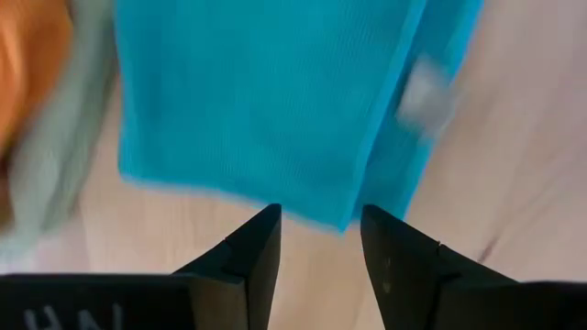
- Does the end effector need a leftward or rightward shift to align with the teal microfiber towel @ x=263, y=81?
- left
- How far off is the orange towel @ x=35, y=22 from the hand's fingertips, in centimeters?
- about 13.0 cm
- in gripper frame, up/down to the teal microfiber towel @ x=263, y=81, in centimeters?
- 4.7 cm up
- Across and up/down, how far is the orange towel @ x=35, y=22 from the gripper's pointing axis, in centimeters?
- 10.8 cm left; 6.9 cm up
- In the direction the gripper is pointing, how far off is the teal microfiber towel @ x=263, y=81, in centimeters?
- about 4.2 cm
